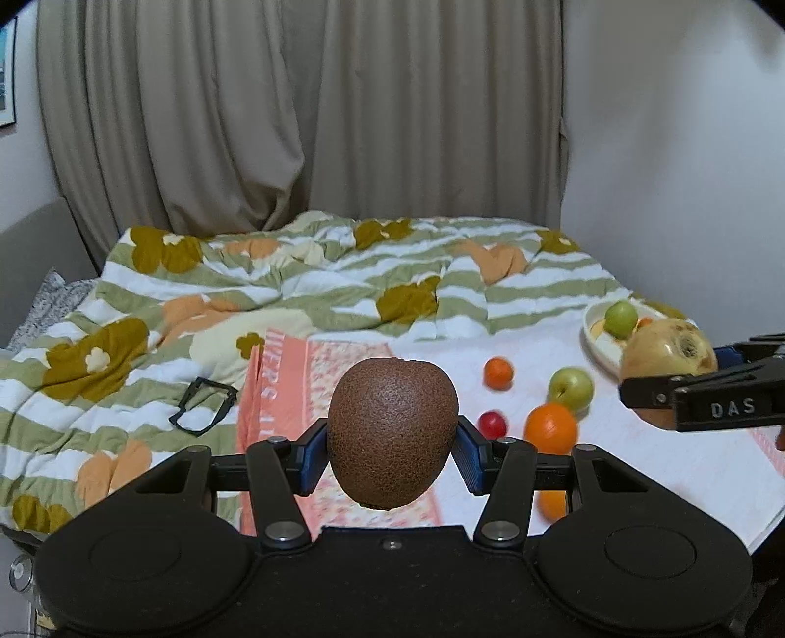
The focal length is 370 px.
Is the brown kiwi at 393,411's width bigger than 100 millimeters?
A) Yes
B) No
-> B)
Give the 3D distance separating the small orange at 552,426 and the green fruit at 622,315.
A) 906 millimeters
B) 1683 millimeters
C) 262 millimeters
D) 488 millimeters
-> C)
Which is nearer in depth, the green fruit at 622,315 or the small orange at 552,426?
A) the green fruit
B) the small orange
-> B)
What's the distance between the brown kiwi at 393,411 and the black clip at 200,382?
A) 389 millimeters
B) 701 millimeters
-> B)
